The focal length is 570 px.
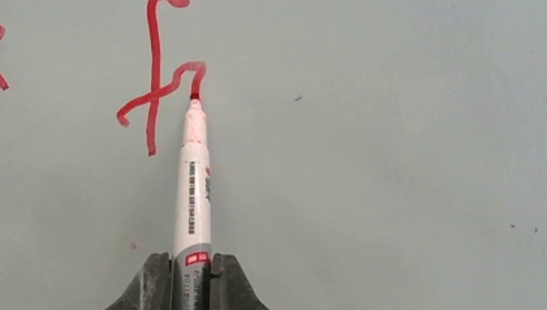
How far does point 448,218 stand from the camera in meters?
0.212

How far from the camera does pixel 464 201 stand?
0.210 meters

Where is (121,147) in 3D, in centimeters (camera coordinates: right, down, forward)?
(-5.8, -0.3, 21.1)

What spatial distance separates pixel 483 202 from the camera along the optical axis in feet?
0.686

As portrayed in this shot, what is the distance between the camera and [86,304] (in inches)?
9.30

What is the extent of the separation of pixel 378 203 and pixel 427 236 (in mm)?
23

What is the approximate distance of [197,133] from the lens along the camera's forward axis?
184 mm

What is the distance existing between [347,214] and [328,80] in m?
0.051

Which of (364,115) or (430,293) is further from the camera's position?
(430,293)

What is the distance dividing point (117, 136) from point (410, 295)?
13.0 centimetres

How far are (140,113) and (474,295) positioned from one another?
146mm

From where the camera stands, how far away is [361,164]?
0.680ft

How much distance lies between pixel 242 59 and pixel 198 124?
28 mm

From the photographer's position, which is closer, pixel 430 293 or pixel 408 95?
pixel 408 95

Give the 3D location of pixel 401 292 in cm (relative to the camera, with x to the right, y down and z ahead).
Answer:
(5.0, 5.4, 22.4)

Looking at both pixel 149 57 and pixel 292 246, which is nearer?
pixel 149 57

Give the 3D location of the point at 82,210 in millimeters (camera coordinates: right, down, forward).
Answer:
(-77, 22, 221)

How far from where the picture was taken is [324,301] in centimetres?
22.8

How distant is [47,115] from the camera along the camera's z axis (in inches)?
8.20

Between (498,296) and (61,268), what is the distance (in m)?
0.177

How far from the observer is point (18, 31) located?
19.9 centimetres
